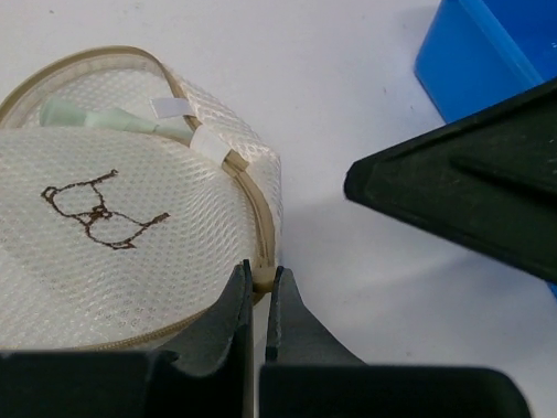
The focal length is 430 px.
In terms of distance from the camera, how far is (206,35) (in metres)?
0.464

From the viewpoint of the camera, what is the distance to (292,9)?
0.514 m

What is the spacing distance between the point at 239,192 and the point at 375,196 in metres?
0.066

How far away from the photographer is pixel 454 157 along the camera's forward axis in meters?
0.137

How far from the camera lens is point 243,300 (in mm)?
108

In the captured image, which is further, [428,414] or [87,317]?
[87,317]

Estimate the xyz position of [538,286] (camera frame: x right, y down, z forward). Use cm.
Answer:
(25.6, 7.6, 41.4)

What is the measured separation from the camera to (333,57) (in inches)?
19.40

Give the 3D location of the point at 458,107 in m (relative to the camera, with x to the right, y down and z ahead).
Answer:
(0.188, -0.106, 0.450)

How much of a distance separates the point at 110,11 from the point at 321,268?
33.8cm

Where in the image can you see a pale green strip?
(88, 117)

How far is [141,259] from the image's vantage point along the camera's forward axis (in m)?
0.169

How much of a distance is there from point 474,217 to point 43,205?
162mm

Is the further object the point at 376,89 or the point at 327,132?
the point at 376,89

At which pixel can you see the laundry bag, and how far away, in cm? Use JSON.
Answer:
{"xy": [55, 255], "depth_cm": 16.5}

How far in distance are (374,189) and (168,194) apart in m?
0.090

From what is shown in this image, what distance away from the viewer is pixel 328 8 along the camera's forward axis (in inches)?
20.86

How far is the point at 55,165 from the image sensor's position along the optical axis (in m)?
0.184

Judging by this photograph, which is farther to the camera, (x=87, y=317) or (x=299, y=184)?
(x=299, y=184)
